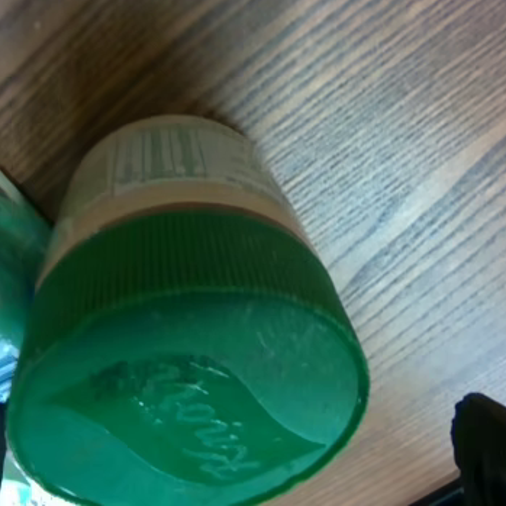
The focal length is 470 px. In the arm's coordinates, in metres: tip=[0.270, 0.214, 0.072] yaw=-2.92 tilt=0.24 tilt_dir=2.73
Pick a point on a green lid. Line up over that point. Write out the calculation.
Green lid: at (190, 390)
Spot straight below the gripper: (238, 415)
Error right in the image ~ -0.009 m
Error up in the image ~ 0.014 m
Image right, in the arm's axes = (cos(yaw), sin(yaw)) = (cos(-2.92), sin(-2.92)) = (-0.976, -0.220)
Image up, in the arm's axes = (-sin(yaw), cos(yaw)) = (0.220, -0.976)
Move = error right * image right + error up * image up = -0.009 * (-0.976, -0.220) + 0.014 * (0.220, -0.976) = (0.012, -0.012) m
Target = tip + move = (0.270, 0.214) + (0.012, -0.012) = (0.282, 0.202) m
Length of the move = sqrt(0.012**2 + (-0.012)**2) = 0.017 m
Lined up already (within 0.02 m)? 0.017 < 0.02, so yes
